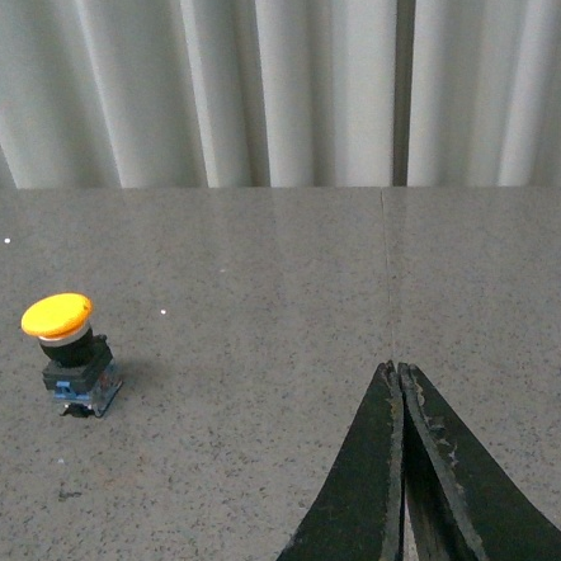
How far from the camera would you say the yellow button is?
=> 30.3 cm.
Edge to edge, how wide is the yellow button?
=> 3.9 cm.
